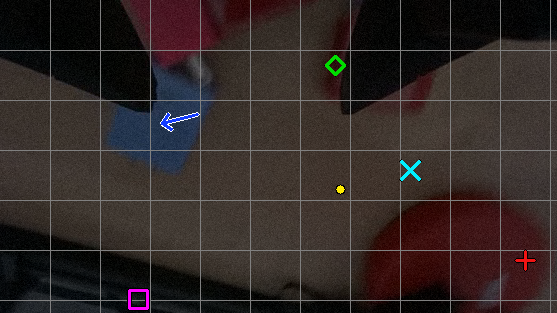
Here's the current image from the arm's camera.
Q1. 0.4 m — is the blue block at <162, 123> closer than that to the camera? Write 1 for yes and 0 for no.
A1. 1

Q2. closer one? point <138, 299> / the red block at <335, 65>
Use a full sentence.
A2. In the comparison between point <138, 299> and the red block at <335, 65>, the closer to the camera is the red block at <335, 65>.

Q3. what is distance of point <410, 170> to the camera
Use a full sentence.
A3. Point <410, 170> appears at a camera distance of 0.229 m.

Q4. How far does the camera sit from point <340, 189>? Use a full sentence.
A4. The distance from the camera to point <340, 189> comes out to 0.229 m.

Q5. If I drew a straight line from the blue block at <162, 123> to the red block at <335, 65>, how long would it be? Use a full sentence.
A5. The red block at <335, 65> lies at a distance from the blue block at <162, 123> of about 0.105 m.

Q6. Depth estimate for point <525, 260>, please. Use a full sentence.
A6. The range from the camera to point <525, 260> is 0.248 m.

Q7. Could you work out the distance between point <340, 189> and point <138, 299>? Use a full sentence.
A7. Measured in 3D, the distance from point <340, 189> to point <138, 299> is 0.182 m.

